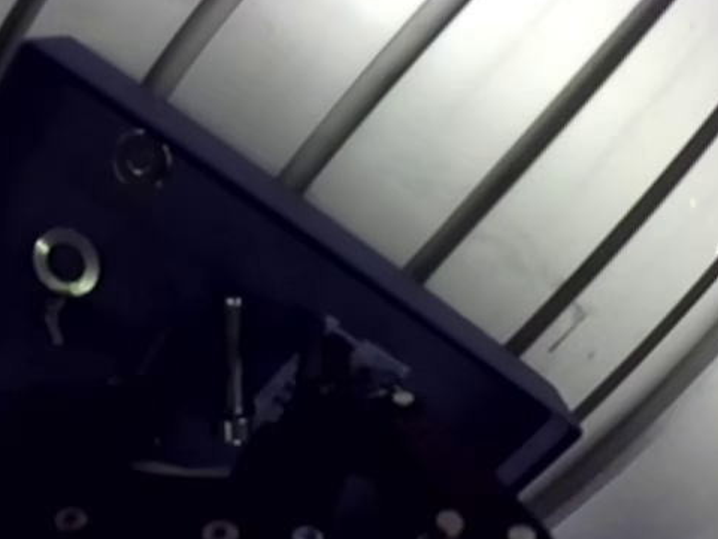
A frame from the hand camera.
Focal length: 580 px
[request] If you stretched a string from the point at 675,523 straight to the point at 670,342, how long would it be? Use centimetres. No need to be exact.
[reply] It's about 12 cm.
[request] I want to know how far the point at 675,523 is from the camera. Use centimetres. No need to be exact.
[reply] 25 cm, roughly.
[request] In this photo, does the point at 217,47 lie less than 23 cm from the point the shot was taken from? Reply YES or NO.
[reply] YES.
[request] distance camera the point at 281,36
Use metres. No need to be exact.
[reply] Depth: 0.15 m.
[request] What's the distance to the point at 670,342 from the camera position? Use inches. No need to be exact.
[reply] Depth: 8 in.
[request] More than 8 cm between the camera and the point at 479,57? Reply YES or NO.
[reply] YES.
